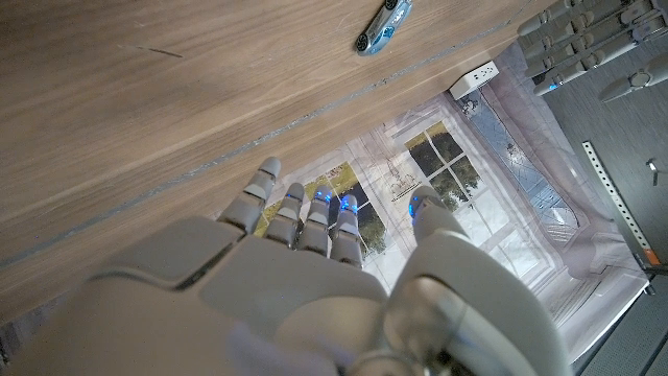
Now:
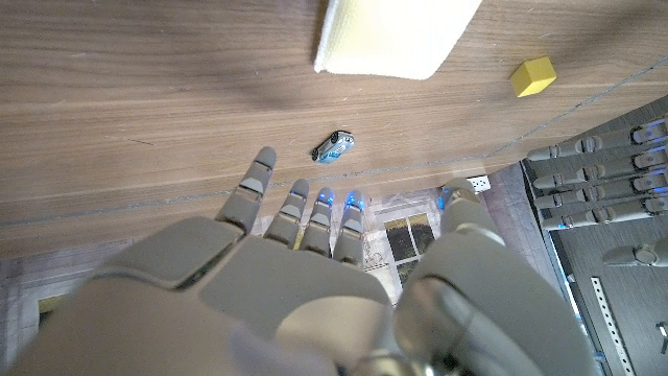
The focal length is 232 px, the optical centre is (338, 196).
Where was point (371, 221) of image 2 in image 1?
[391, 147]
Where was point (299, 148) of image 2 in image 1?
[344, 38]
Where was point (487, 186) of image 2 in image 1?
[496, 71]
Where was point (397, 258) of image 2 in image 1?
[427, 173]
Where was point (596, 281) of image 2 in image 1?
[587, 145]
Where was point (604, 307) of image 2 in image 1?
[597, 166]
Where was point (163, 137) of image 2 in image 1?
[194, 35]
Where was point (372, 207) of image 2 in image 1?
[387, 132]
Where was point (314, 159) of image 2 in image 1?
[362, 50]
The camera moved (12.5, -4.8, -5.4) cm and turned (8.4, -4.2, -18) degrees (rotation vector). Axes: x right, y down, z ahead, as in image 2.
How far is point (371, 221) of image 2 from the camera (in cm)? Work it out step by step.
In image 1: (391, 147)
Lens distortion: small
Without the rotation = (391, 147) rotated by (-8.4, 4.2, 18) degrees = (416, 202)
Parallax in x = 416 - 371 = 45 px
Pixels from centre = 416 - 338 = 78 px
Depth = (focal length * move right - pixels from centre * move ahead) / parallax = (232 * 12.5 - 78 * (-5.4)) / 45 = (2900 - (-421.2)) / 45 = 3321.2 / 45 = 73.8 cm
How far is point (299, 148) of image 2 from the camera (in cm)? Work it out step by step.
In image 1: (344, 38)
Lens distortion: small, but non-square pixels can throw off triangulation
Depth ≈ 32.9 cm
